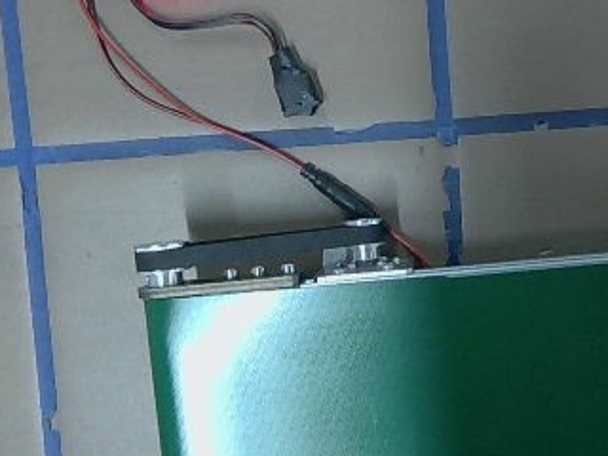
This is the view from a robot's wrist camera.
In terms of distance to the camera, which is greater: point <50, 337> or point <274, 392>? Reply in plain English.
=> I'd go with point <50, 337>.
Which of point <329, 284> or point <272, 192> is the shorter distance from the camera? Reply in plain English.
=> Point <329, 284> is closer.
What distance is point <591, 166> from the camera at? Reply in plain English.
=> 479mm.
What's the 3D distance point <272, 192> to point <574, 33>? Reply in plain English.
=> It's about 190mm.
